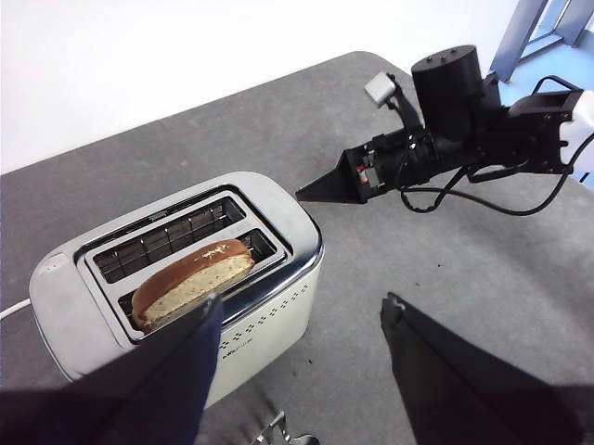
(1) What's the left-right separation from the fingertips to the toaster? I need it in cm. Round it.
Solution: 19 centimetres left
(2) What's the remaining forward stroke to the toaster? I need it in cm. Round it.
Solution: 21 centimetres
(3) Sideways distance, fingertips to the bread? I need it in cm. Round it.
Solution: 9 centimetres left
